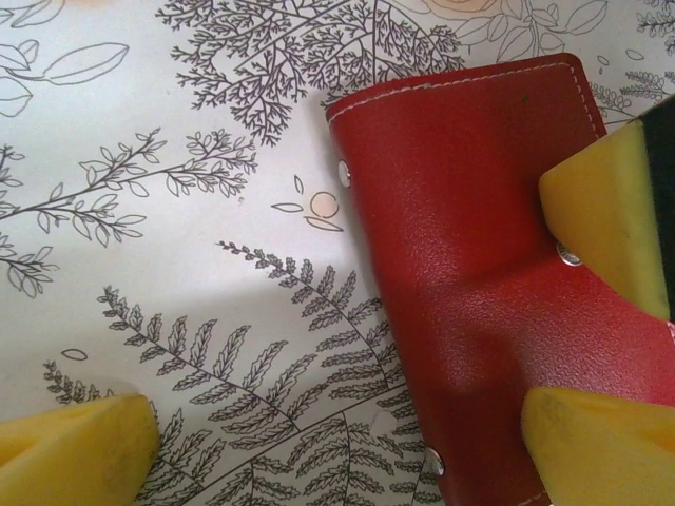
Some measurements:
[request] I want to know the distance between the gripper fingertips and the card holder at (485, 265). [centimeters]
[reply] 4.5 centimeters
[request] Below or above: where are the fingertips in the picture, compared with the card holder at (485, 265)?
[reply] below
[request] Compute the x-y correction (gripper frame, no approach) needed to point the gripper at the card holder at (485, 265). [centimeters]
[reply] 3.2 centimeters to the right and 2.7 centimeters up
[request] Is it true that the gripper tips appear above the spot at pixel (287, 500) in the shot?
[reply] yes
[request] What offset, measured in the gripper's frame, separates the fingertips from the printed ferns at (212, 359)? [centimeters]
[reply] 3.3 centimeters to the left, 0.6 centimeters up and 0.8 centimeters forward
